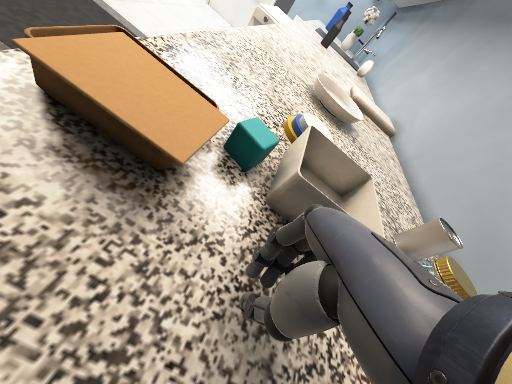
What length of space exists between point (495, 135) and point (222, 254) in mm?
890

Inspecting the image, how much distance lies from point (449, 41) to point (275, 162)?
1.584m

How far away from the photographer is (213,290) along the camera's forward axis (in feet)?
0.590

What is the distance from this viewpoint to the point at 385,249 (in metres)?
0.088

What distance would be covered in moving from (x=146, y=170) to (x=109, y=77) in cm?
8.3

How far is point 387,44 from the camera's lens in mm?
2195

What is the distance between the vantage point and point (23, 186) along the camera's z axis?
0.146m

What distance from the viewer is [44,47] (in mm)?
150

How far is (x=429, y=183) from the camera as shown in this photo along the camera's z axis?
69.7 cm

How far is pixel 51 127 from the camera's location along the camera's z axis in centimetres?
17.8

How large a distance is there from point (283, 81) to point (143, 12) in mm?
2609

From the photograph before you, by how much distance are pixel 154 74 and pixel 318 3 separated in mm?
4245

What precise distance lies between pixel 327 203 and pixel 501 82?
987 millimetres

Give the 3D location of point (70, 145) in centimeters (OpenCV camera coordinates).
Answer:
(-16.4, -4.1, 17.9)

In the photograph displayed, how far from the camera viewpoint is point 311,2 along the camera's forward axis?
125.49 inches

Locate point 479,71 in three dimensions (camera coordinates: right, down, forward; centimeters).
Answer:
(91.2, -49.2, 82.6)

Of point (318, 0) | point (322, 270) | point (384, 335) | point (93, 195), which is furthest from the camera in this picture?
point (318, 0)

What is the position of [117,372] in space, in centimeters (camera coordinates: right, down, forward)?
(-8.5, 11.1, 12.4)

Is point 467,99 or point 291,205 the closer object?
point 291,205

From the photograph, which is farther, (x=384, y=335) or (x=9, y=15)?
(x=9, y=15)

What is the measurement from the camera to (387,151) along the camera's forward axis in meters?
0.860

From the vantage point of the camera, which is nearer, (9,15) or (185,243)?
(185,243)

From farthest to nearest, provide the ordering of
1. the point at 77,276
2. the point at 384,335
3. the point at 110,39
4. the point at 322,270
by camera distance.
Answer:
the point at 110,39 → the point at 77,276 → the point at 322,270 → the point at 384,335
